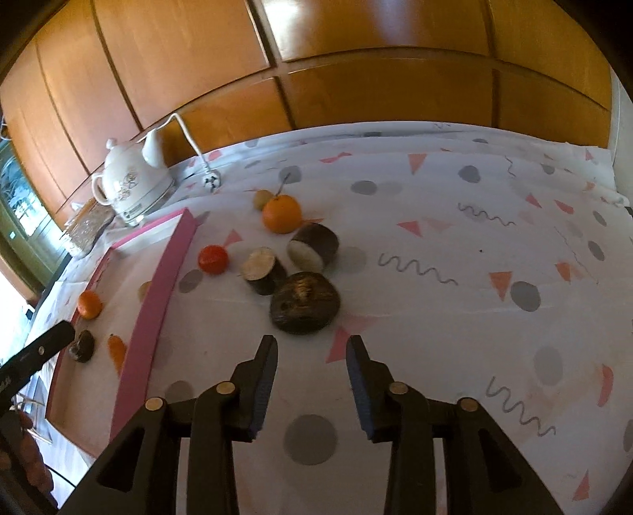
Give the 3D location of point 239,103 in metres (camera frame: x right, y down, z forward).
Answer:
(-0.137, -0.331, 0.366)

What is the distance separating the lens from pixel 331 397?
132 millimetres

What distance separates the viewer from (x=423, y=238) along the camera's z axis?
0.196m

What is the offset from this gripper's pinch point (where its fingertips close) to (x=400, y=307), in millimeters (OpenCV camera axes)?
(61, -15, 32)

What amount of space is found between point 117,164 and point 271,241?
0.394 m

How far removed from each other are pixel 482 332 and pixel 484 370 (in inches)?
1.09

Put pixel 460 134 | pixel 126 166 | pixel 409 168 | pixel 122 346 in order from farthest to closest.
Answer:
pixel 126 166
pixel 460 134
pixel 409 168
pixel 122 346

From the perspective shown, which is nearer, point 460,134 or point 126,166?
point 460,134

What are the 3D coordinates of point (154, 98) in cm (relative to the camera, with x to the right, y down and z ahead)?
(-35.2, -39.9, 34.7)

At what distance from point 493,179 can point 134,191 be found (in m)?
0.586

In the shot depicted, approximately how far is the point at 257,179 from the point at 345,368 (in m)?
0.275

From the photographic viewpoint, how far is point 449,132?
0.309 metres

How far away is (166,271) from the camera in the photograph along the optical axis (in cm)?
21.5

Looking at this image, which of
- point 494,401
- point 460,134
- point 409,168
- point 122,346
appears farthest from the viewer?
point 460,134

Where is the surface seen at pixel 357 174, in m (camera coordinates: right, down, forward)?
(0.056, -0.124, 0.274)

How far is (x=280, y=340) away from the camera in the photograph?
16.5 cm

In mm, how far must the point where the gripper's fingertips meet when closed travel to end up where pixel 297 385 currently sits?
34

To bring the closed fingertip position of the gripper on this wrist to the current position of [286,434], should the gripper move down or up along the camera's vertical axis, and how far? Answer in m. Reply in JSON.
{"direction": "down", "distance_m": 0.056}

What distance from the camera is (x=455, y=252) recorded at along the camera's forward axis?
17.9 cm

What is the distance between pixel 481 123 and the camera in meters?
0.291

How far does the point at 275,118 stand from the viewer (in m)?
0.386

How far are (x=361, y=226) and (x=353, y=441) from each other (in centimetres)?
18.0

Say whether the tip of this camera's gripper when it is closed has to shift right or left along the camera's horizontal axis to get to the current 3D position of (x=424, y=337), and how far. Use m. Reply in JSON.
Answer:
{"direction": "right", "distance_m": 0.072}

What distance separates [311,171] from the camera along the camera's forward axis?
0.289m

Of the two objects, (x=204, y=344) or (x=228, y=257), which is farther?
(x=228, y=257)

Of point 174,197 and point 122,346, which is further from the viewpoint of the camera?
point 174,197

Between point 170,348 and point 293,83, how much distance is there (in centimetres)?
43.5
